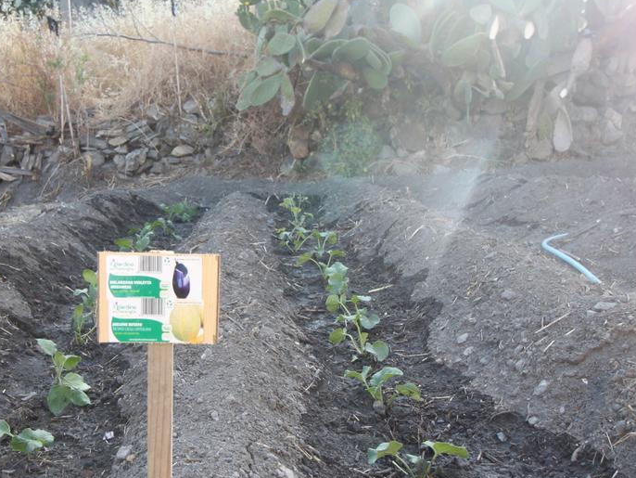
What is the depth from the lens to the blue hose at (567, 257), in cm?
441.8
